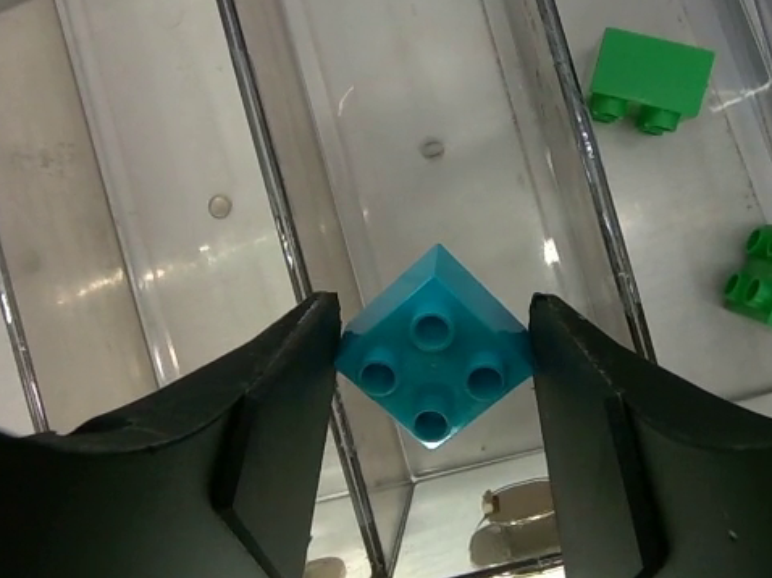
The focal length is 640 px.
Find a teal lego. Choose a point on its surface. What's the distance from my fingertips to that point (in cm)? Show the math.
Where the fingertips would meet: at (432, 306), depth ≈ 14.9 cm
Teal lego: at (435, 357), depth ≈ 13.7 cm
Forward = object depth − fingertip depth = 13.7 − 14.9 = -1.2 cm
Right of the fingertips ≈ 0.1 cm
Down from the fingertips ≈ 0.9 cm
Total distance = √(forward² + right² + down²) = √((-1.2)² + 0.1² + 0.9²) = 1.5 cm
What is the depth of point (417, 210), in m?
0.222
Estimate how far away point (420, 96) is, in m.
0.222
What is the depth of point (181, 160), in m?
0.228
